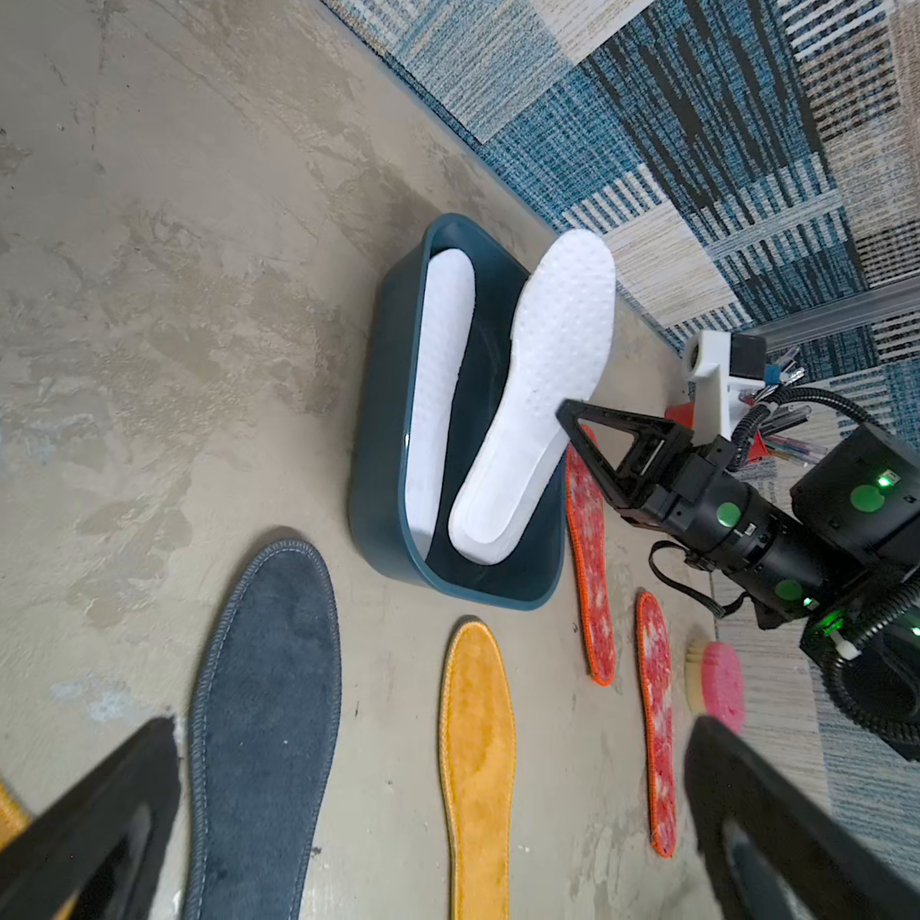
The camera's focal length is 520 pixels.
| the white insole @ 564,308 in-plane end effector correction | right: 9 cm; up: 0 cm |
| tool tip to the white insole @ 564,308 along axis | 31 cm |
